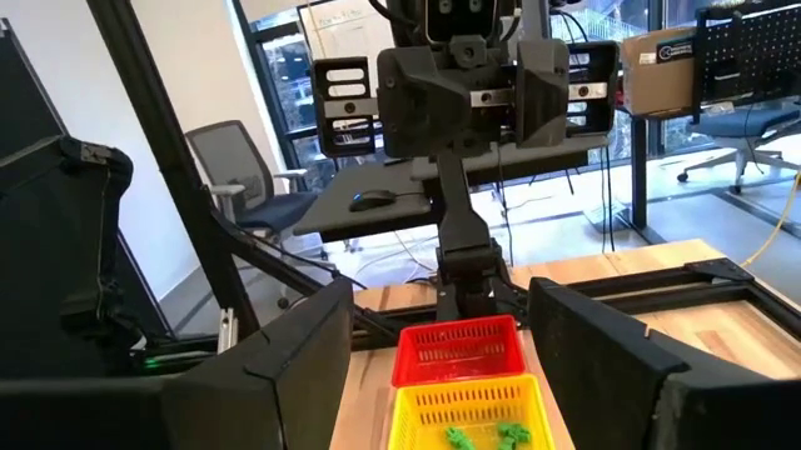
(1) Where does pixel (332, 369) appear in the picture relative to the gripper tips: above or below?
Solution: below
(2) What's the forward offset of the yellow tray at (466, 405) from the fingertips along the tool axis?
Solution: approximately 0.255 m
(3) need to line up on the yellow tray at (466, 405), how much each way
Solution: 0.054 m to the right, 0.293 m down
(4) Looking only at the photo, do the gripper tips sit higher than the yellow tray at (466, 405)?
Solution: yes
